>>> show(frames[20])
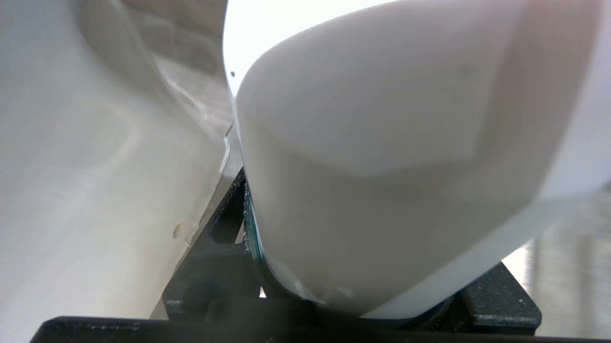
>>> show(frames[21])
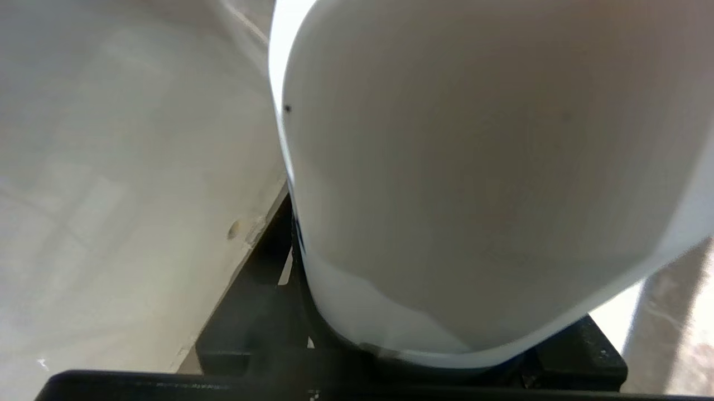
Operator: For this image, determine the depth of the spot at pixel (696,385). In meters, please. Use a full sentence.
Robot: From the lens, the spot at pixel (696,385) is about 0.247 m away.
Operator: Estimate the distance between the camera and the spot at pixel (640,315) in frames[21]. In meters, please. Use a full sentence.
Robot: The depth of the spot at pixel (640,315) in frames[21] is 0.301 m.
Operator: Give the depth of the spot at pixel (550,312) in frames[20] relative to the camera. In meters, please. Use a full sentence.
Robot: By my estimate, the spot at pixel (550,312) in frames[20] is 0.344 m from the camera.
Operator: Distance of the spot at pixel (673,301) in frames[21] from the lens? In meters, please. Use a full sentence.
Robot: Relative to the camera, the spot at pixel (673,301) in frames[21] sits at a depth of 0.280 m.
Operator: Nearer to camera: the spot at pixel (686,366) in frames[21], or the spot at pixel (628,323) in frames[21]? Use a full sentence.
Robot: When the spot at pixel (686,366) in frames[21] and the spot at pixel (628,323) in frames[21] are compared by distance to the camera, the closer is the spot at pixel (686,366) in frames[21].
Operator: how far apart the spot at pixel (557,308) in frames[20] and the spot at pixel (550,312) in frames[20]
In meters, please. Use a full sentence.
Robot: The straight-line distance between the spot at pixel (557,308) in frames[20] and the spot at pixel (550,312) in frames[20] is 0.011 m.
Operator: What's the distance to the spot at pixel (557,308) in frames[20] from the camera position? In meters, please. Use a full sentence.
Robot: The z-distance from the camera to the spot at pixel (557,308) in frames[20] is 0.347 m.
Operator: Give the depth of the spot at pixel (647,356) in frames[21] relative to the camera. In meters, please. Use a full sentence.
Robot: Seen from the camera, the spot at pixel (647,356) in frames[21] lies at a depth of 0.276 m.
